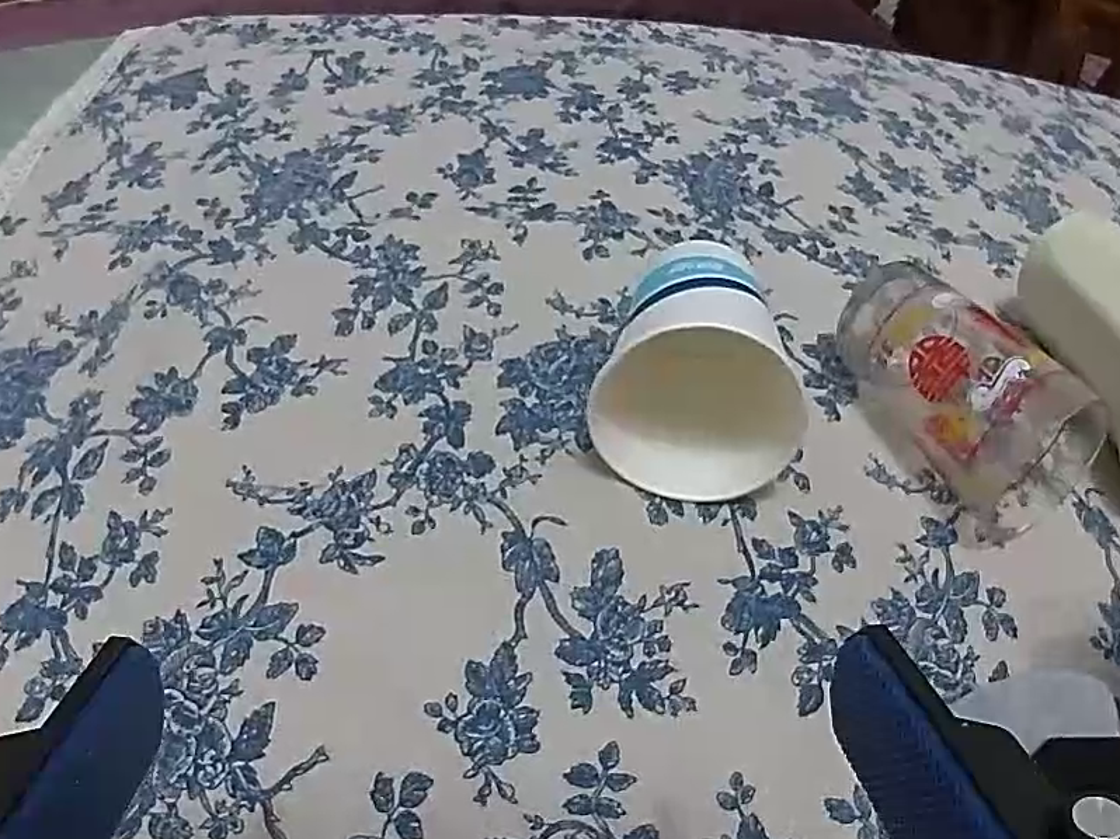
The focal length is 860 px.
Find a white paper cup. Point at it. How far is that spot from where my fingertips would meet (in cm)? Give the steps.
Where the fingertips would meet: pixel (497, 625), depth ≈ 13.1 cm
White paper cup: pixel (699, 400), depth ≈ 27.5 cm
Forward = object depth − fingertip depth = 27.5 − 13.1 = 14.4 cm
Right of the fingertips ≈ 6.5 cm
Down from the fingertips ≈ -3.5 cm
Total distance = √(forward² + right² + down²) = √(14.4² + 6.5² + (-3.5)²) = 16.2 cm
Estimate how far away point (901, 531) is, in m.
0.28
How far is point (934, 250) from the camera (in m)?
0.43
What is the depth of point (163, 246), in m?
0.39
